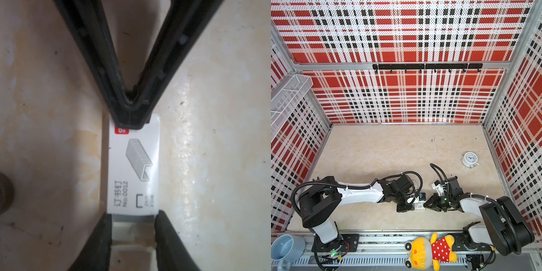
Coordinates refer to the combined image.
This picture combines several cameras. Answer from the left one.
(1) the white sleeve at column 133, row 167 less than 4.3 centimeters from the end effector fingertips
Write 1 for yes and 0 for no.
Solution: 1
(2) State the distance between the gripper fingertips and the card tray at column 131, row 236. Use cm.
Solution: Estimated at 0.8 centimeters.
